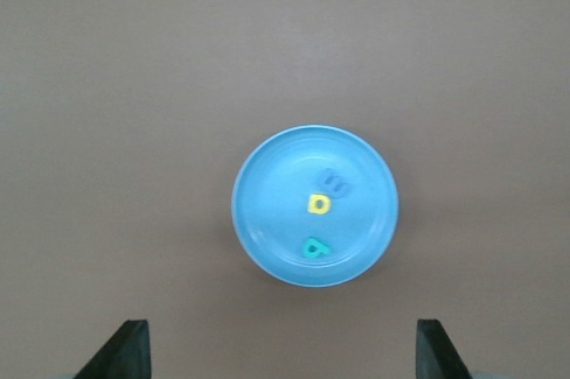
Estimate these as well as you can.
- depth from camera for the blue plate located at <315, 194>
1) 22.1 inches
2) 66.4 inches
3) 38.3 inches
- 1) 22.1 inches
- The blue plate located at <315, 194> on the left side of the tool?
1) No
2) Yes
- 1) No
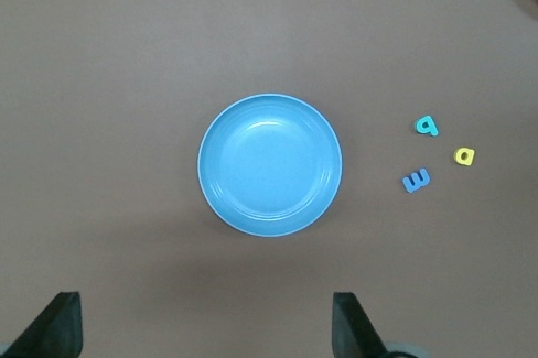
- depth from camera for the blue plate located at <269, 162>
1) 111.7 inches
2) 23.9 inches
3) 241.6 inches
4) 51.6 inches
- 2) 23.9 inches
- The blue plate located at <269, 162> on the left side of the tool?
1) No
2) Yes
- 1) No
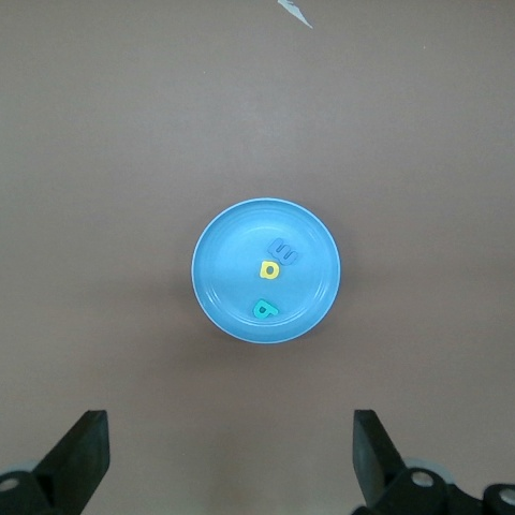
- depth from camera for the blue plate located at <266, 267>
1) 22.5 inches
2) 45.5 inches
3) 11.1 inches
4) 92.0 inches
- 1) 22.5 inches
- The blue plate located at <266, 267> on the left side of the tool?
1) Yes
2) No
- 2) No
